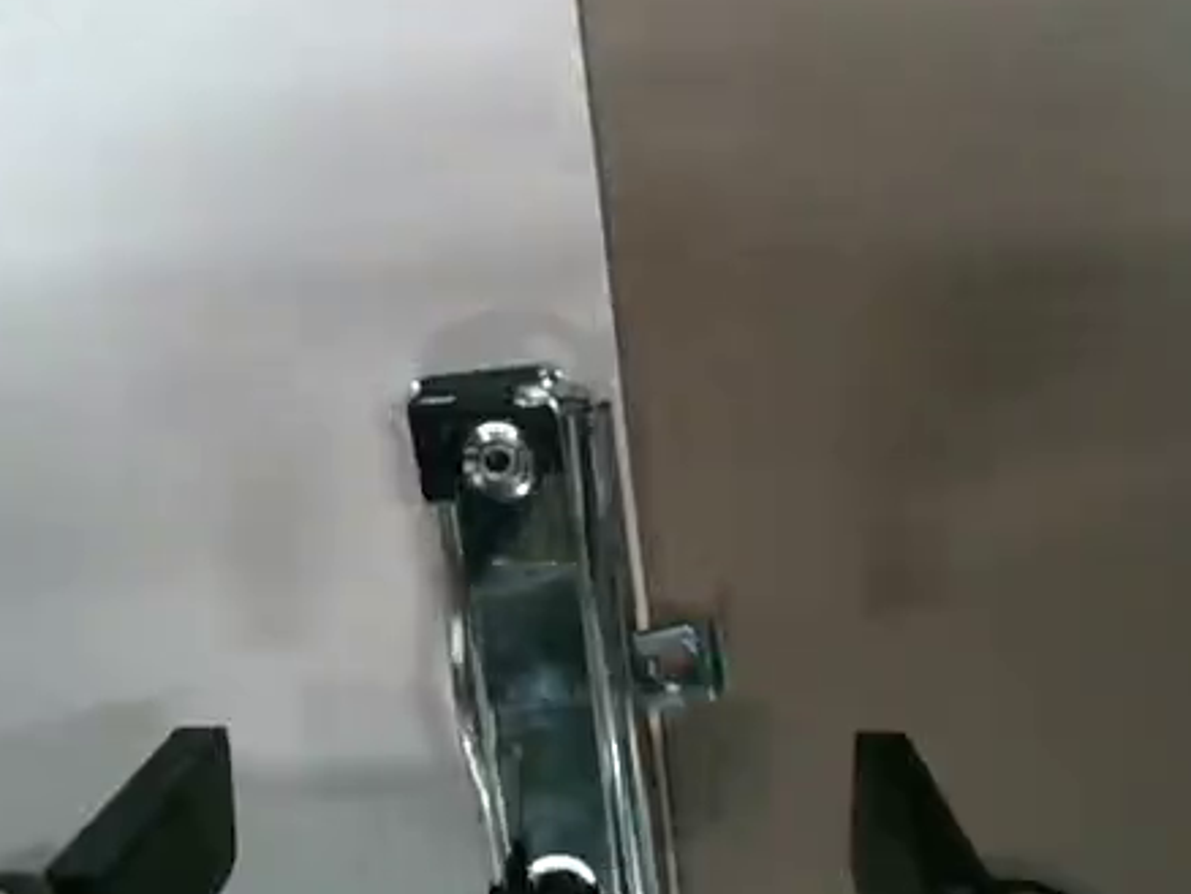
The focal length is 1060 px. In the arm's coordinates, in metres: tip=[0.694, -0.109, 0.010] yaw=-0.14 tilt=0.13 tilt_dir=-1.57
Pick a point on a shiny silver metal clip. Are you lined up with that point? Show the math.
Shiny silver metal clip: pixel (539, 664)
Where the gripper would land: (550, 742)
Error right in the picture ~ -0.002 m
Error up in the picture ~ 0.013 m
Picture right, in the arm's axes = (cos(yaw), sin(yaw)) = (cos(-0.14), sin(-0.14)) = (0.990, -0.140)
Picture up, in the arm's axes = (-sin(yaw), cos(yaw)) = (0.140, 0.990)
Move = error right * picture right + error up * picture up = -0.002 * (0.990, -0.140) + 0.013 * (0.140, 0.990) = (0.000, 0.013) m
New position = tip + move = (0.694, -0.109) + (0.000, 0.013) = (0.694, -0.096) m
Length of the move = sqrt(0.000**2 + 0.013**2) = 0.013 m
Lined up (within 0.02 m)? 0.013 < 0.02, so yes
